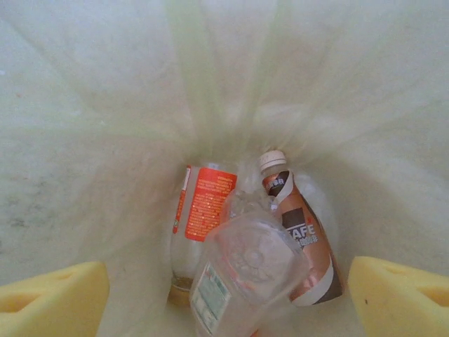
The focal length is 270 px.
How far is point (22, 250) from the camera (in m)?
0.15
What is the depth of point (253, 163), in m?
0.33
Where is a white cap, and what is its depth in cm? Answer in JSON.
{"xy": [273, 160], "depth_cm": 31.2}
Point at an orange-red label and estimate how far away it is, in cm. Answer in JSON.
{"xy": [207, 203], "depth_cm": 28.4}
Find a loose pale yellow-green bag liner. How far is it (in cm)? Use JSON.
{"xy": [105, 105], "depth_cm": 15.1}
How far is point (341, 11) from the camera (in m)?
0.12
